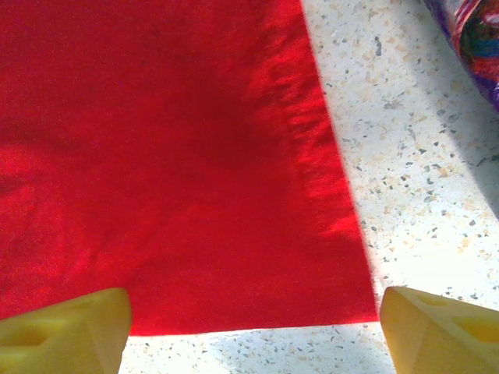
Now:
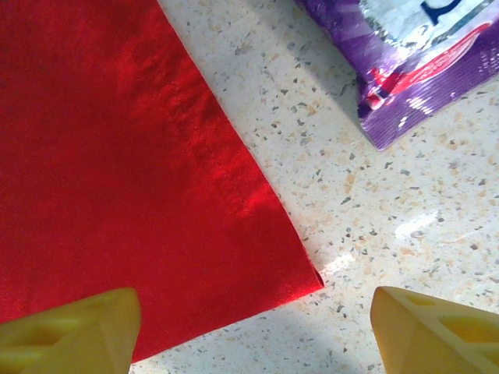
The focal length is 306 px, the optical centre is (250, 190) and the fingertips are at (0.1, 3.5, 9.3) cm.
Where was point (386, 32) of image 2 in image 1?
out of view
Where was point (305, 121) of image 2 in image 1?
[434, 181]
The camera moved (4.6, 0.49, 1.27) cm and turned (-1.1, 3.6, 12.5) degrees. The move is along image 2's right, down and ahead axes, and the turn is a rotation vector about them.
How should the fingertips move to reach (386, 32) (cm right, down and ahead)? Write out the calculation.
Same point in image 1: out of view, so can't triangulate
Estimated depth: about 8.3 cm
Right of the camera = (x - centre x) * depth / focal length = (386 - 250) * 8.3 / 306 = 3.7 cm
Down from the camera = (y - centre y) * depth / focal length = (32 - 190) * 8.3 / 306 = -4.3 cm
Offset = (right, down, depth) - fingertips = (3.7, -4.3, 8.3) - (0.1, 3.5, 9.3) = (3.6, -7.8, -1.0) cm
Would closing now pinch that exact spot? no
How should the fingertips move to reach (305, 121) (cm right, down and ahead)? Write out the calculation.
Same point in image 1: (434, 181)
Lens distortion: small
With the camera's turn undone = (434, 181) rotated by (1.1, -3.6, -12.5) degrees = (403, 139)
Disparity in x = 403 - 305 = 98 px
Pixels from centre = 403 - 250 = 153 px
Depth = (focal length * move right - pixels from centre * move ahead) / disparity = (306 * 4.6 - 153 * 1.27) / 98 = (1407.6 - 194.31) / 98 = 1213.29 / 98 = 12.4 cm
Right of the camera = (x - centre x) * depth / focal length = (305 - 250) * 12.4 / 306 = 2.2 cm
Down from the camera = (y - centre y) * depth / focal length = (121 - 190) * 12.4 / 306 = -2.8 cm
Offset = (right, down, depth) - fingertips = (2.2, -2.8, 12.4) - (0.1, 3.5, 9.3) = (2.1, -6.3, 3.1) cm
Would closing now pinch that exact spot? no
